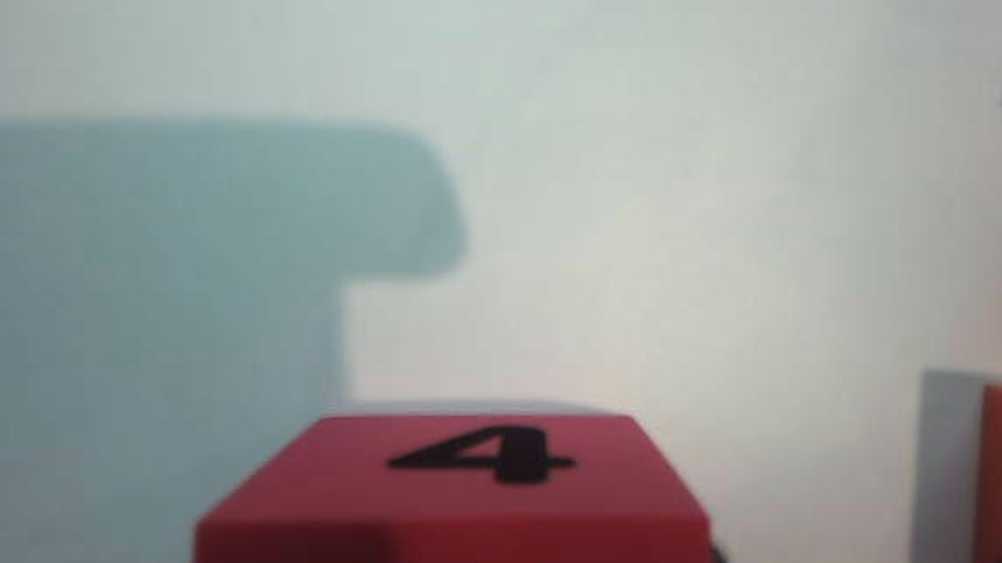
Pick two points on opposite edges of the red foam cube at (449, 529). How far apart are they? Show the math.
Physical size ≈ 5.2 cm
Edges: (197, 529), (708, 529)
Size in the image = 708 - 197 = 511 px
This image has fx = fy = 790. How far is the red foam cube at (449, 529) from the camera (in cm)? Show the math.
Distance from the camera = focal length × physical size / size in the image = 790 × 5.2 / 511 = 8.0 cm
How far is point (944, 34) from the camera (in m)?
0.138
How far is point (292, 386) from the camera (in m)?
0.129
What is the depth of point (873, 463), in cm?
13.4
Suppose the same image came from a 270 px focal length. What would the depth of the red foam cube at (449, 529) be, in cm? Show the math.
Distance from the camera = focal length × physical size / size in the image = 270 × 5.2 / 511 = 2.7 cm
